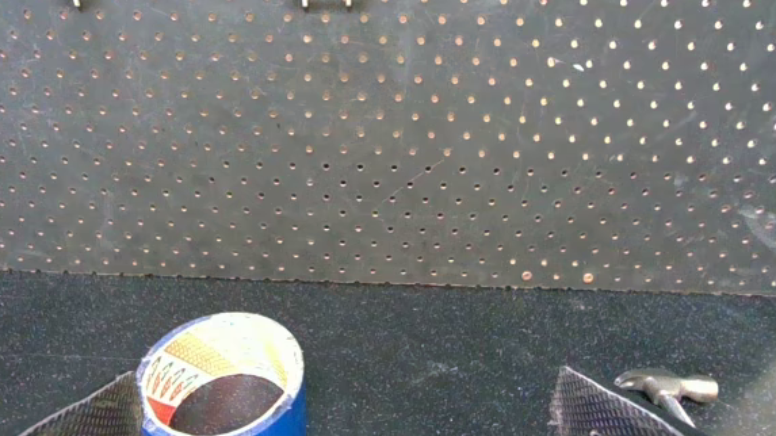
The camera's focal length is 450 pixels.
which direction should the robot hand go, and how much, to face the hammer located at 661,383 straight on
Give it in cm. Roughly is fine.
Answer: Right 19 cm, down 13 cm
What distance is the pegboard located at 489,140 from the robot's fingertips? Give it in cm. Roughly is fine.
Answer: Approx. 26 cm
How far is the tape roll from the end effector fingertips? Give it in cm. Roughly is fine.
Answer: Approx. 22 cm
